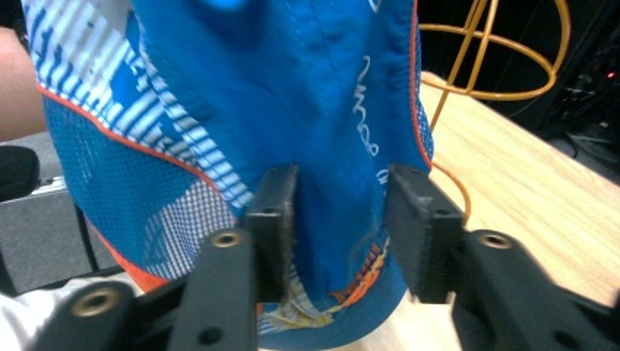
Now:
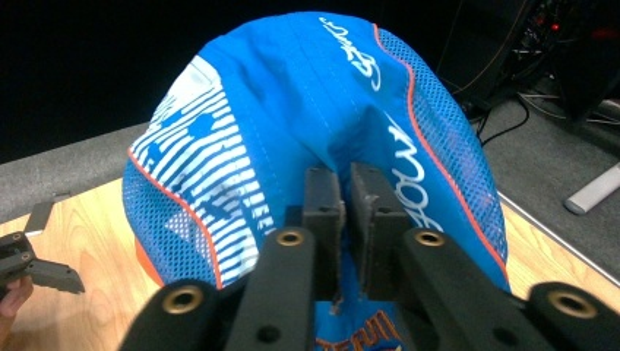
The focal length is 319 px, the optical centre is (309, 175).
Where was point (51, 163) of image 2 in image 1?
hidden
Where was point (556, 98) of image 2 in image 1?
[607, 143]
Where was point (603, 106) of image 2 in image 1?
out of view
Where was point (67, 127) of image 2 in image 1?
hidden
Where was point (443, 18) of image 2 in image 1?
[502, 50]
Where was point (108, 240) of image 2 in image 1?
hidden
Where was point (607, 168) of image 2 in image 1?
out of view
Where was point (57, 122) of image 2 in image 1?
hidden
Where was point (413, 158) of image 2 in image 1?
out of view
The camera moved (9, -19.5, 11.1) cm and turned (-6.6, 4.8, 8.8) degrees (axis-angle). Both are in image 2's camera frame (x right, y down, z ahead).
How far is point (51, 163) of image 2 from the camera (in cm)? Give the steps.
Match in image 1: hidden, so can't triangulate
Depth ≈ 129.0 cm
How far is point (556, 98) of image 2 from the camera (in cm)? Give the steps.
Match in image 1: (607, 143)
Lens distortion: small
With the camera's turn undone = (607, 143) rotated by (6.6, -4.8, -8.8) degrees = (557, 67)
Disparity in y = 67 - 98 = -31 px
Pixels from centre = 67 - 175 = -108 px
Depth = (focal length × move down - pixels from centre × move ahead) / disparity = (319 × (-19.5) - (-108) × 11.1) / (-31) = (-6220.5 - (-1198.8)) / (-31) = -5021.7 / (-31) = 162.0 cm
